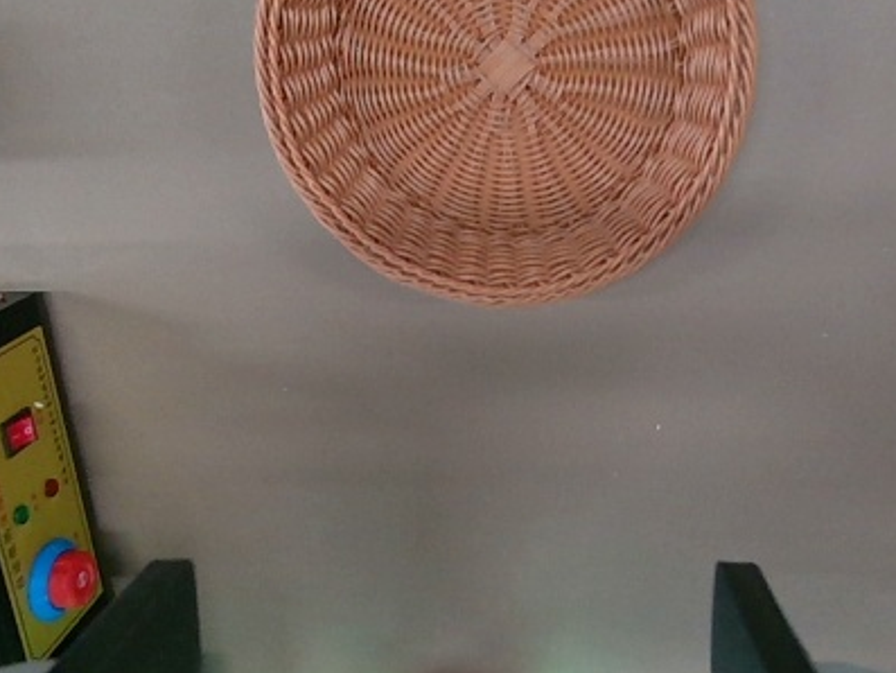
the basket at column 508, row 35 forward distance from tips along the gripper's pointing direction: 0.410 m
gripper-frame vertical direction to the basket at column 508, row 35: up
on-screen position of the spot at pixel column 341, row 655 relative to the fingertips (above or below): below
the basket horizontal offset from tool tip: 0.003 m to the right
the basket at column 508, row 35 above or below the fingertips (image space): above
